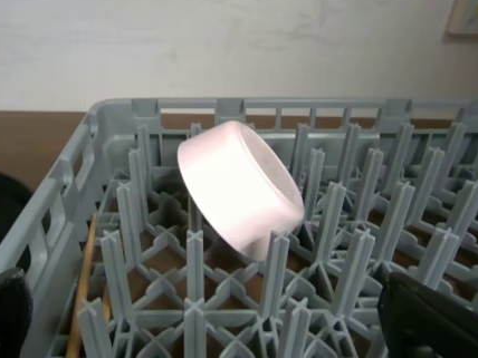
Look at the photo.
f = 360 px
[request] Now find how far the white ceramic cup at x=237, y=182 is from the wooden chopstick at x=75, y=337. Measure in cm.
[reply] The distance from the wooden chopstick at x=75, y=337 to the white ceramic cup at x=237, y=182 is 15.5 cm.
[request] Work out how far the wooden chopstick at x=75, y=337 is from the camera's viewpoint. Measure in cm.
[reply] The wooden chopstick at x=75, y=337 lies at roughly 24.7 cm from the camera.
